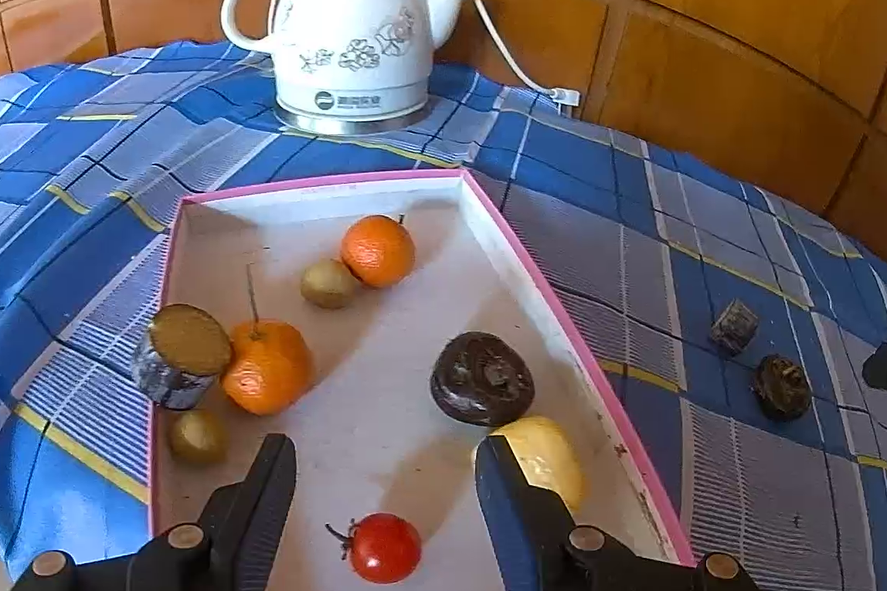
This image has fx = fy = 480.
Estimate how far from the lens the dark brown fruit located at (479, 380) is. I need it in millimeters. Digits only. 195
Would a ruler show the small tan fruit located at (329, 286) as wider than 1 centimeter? Yep
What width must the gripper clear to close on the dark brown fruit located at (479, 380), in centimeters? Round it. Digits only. 4
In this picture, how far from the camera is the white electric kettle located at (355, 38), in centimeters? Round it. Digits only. 34
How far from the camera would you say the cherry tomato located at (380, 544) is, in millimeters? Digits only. 147
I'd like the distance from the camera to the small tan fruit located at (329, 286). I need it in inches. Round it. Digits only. 9
